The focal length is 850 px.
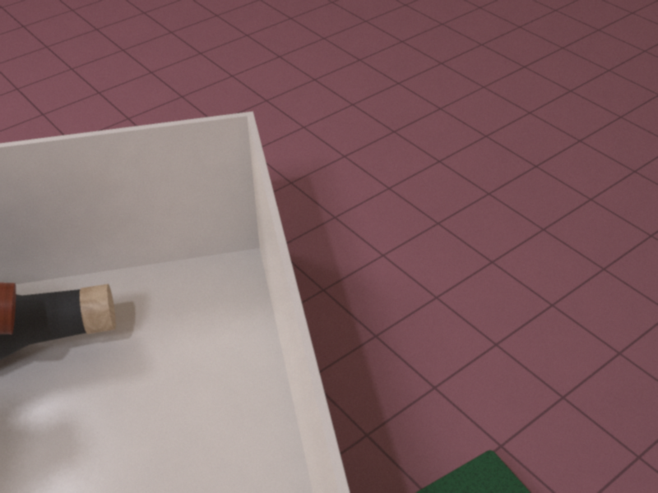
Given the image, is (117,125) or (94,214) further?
(117,125)

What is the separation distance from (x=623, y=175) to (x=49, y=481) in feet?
1.613

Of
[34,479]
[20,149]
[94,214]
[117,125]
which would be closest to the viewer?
[34,479]

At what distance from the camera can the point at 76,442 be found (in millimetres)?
511

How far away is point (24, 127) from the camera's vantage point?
762 mm

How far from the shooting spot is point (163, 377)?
0.546 meters

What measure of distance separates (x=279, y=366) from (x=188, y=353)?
0.200 ft

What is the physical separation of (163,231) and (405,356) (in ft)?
0.631

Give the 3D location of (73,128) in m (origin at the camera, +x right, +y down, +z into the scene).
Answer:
(-0.227, -0.105, 0.760)

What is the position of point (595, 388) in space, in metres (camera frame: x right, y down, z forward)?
(0.168, 0.089, 0.538)

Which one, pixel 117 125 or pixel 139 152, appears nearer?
pixel 139 152

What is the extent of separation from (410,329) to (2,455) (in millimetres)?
267

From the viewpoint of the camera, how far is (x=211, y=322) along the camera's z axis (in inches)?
22.86

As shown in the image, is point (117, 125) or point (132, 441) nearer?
point (132, 441)

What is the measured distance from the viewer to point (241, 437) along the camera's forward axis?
0.511 m

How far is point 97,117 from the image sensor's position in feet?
2.532

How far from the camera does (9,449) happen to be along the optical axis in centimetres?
50.8

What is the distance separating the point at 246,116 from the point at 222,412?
0.190 metres

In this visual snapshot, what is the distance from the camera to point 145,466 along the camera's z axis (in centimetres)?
49.8

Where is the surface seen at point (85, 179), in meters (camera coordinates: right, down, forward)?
(-0.160, -0.044, 0.564)

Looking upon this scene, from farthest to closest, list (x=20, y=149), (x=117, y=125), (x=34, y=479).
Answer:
(x=117, y=125), (x=20, y=149), (x=34, y=479)

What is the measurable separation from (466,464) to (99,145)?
30.1 centimetres

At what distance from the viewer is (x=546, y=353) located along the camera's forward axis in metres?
0.560
